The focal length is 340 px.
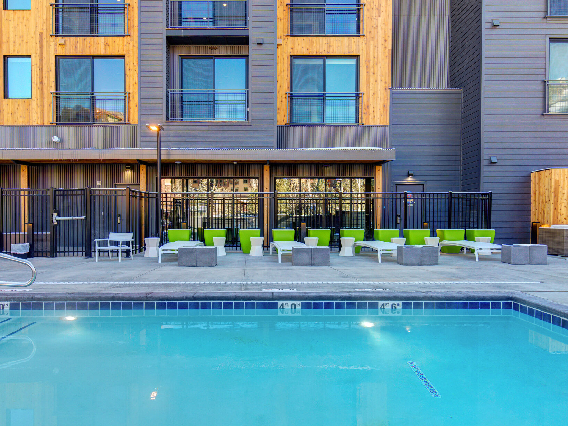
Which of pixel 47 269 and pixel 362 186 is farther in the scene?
pixel 362 186

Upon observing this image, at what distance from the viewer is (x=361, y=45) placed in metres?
12.1

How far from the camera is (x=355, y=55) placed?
1219 cm

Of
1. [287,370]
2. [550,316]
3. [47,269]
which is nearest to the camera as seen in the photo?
[287,370]

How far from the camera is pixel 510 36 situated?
11.8 metres

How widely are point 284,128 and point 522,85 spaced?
27.7 feet

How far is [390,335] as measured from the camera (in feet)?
13.1

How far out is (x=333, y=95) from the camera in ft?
40.3

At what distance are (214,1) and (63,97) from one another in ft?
21.2

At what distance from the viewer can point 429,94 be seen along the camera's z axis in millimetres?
12867

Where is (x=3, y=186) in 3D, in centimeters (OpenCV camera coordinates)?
(-1019, -96, 1206)

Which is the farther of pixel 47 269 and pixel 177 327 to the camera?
pixel 47 269

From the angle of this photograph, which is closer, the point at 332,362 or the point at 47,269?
the point at 332,362

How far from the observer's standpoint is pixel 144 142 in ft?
37.8

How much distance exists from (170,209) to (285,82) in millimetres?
6248

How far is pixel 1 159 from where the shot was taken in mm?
10947

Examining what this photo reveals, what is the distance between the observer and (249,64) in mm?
11692

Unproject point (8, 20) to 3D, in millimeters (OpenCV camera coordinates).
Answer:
(-9718, -6790, 11710)

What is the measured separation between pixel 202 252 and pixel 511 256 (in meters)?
7.39

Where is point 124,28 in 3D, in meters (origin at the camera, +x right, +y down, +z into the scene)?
(-5.70, -6.55, 11.88)

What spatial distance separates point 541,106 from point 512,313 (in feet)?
34.7

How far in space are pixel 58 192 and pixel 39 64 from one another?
4502 mm

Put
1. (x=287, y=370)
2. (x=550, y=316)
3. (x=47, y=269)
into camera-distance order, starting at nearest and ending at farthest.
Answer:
(x=287, y=370), (x=550, y=316), (x=47, y=269)
